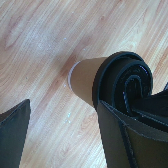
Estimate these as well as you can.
Lining my fingers up with the tan cup near [84, 82] takes a sideways move of 1.0 inches to the right.
The along-axis distance from the fingertips to the tan cup near [84, 82] works out to 1.8 inches.
